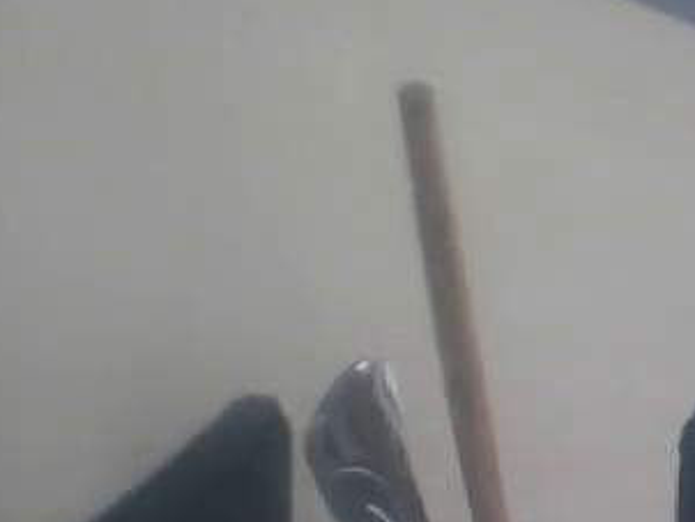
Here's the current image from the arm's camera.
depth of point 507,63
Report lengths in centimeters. 36.6
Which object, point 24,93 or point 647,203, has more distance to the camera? point 647,203
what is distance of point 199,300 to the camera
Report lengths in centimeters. 29.0
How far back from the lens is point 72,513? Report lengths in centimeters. 26.3
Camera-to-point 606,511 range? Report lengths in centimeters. 33.9
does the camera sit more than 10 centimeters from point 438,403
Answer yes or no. yes
